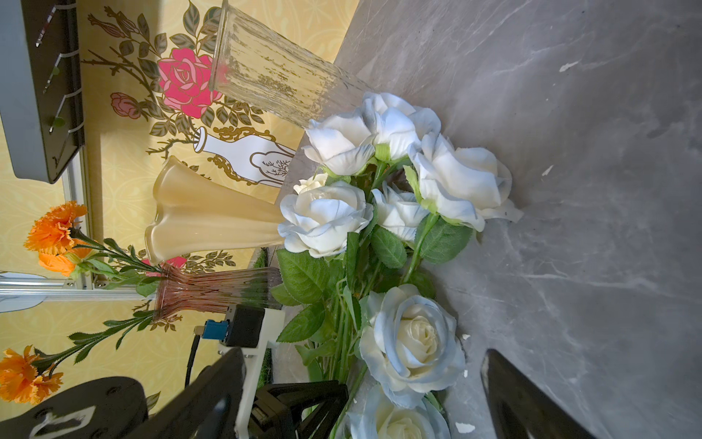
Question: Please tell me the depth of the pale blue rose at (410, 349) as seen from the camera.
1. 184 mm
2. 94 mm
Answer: 1

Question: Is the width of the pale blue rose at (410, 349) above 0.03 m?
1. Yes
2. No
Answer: 1

